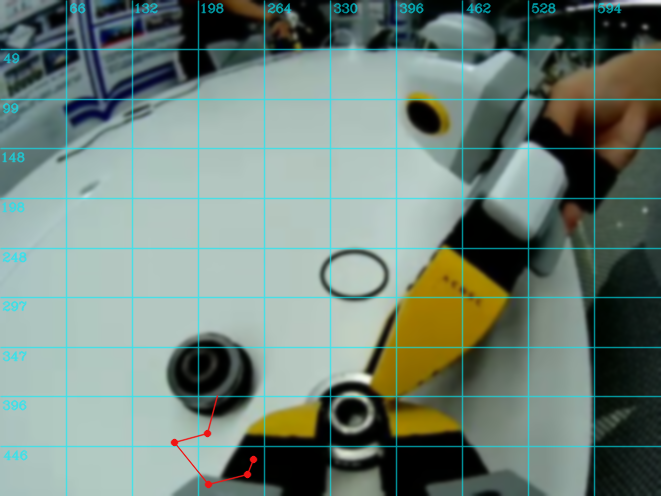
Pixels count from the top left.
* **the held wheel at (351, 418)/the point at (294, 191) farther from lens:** the point at (294, 191)
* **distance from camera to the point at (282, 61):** 110.8 cm
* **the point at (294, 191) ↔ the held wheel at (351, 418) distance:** 21.3 cm
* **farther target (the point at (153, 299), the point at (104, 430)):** the point at (153, 299)
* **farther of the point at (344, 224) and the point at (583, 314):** the point at (344, 224)
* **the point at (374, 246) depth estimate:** 22.3 cm
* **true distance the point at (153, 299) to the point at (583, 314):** 29.9 cm
